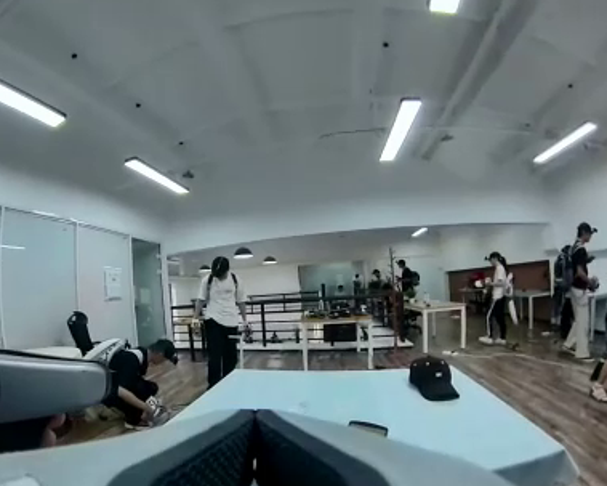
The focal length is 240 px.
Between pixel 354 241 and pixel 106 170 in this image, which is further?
pixel 354 241

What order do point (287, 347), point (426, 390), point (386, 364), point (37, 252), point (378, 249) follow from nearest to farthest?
point (426, 390) → point (37, 252) → point (386, 364) → point (287, 347) → point (378, 249)

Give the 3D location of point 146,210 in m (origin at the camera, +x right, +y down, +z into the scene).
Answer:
(-2.962, -0.720, 4.064)

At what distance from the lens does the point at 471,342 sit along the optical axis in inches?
147.38

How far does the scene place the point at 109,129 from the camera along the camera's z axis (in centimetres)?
266.7

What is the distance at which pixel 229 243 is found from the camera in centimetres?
447.2

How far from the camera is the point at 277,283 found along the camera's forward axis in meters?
6.632

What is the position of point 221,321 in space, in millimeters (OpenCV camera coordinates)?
(-850, 818, 2335)

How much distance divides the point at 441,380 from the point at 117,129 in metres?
4.261

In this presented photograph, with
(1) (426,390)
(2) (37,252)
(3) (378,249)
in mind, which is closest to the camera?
(1) (426,390)

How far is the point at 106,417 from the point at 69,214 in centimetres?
270.6

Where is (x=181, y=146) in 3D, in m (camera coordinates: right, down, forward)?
(-1.899, -1.633, 3.563)

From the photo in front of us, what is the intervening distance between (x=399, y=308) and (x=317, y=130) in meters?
3.193

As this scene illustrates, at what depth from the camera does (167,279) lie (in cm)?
431.2

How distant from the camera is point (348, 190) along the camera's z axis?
4.456 metres

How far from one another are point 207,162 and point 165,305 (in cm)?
289.4

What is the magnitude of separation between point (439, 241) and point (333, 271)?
116.76 inches

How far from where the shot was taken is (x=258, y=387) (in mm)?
943

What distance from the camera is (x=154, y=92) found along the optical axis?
8.085 ft

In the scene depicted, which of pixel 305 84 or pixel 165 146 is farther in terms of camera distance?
pixel 165 146

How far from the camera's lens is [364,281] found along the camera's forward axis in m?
6.433

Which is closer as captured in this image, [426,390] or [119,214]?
[426,390]

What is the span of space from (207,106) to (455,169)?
437.3 cm
